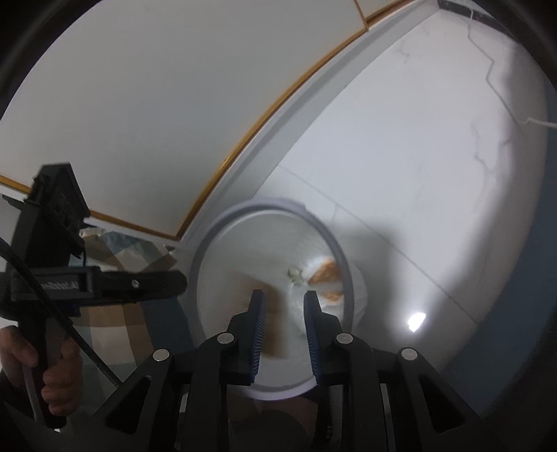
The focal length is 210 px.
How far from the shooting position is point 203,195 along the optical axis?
430 millimetres

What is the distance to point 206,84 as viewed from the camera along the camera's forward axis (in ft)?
0.912

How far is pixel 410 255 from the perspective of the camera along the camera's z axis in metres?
0.314

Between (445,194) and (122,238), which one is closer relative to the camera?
(445,194)

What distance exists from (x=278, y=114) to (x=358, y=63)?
305 millimetres

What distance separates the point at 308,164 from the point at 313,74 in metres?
0.222

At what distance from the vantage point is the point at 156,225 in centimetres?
39.5

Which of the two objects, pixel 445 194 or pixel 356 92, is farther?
pixel 356 92

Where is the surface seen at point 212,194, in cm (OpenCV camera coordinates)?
(-15.2, -9.7, 43.2)

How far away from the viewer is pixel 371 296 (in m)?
0.337

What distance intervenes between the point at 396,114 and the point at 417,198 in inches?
8.32

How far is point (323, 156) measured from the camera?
44.3cm

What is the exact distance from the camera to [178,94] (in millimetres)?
259

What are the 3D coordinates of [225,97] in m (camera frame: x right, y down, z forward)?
(-0.106, -0.261, 0.317)

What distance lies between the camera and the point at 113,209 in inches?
11.98

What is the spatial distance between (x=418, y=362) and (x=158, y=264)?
1.681 feet

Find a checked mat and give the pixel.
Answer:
(115,327)

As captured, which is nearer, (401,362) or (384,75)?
(401,362)

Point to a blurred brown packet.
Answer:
(275,323)
